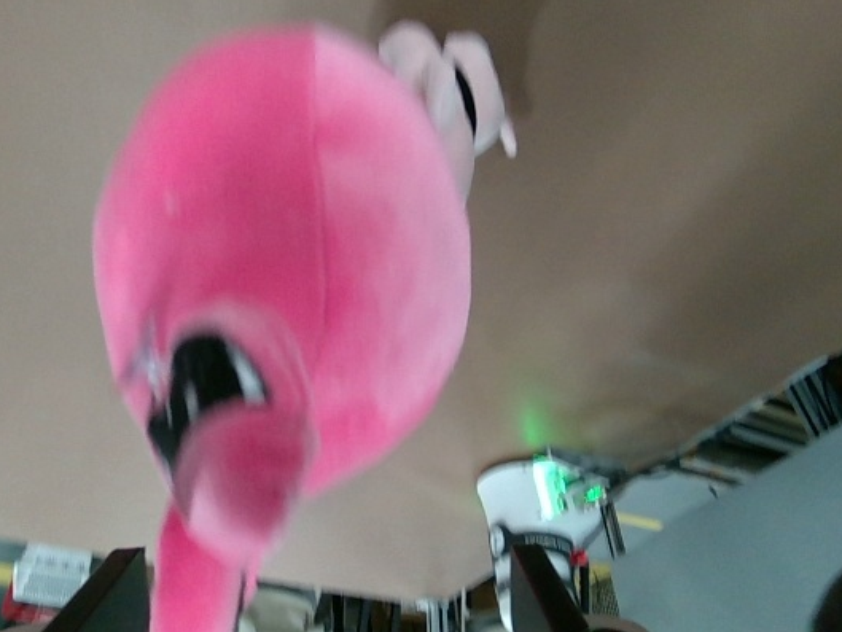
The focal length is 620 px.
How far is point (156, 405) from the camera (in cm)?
19.6
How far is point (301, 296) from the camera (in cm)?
21.9
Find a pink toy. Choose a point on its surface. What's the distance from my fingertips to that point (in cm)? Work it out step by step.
Where the fingertips would meet: at (329, 554), depth ~ 16.4 cm
Pink toy: at (282, 228), depth ~ 22.1 cm
Forward = object depth - fingertip depth = 22.1 - 16.4 = 5.7 cm
Right of the fingertips ~ -2.0 cm
Down from the fingertips ~ -9.6 cm
Distance = sqrt(forward**2 + right**2 + down**2) = sqrt(5.7**2 + (-2.0)**2 + (-9.6)**2) = 11.3 cm
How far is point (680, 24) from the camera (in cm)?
48.9
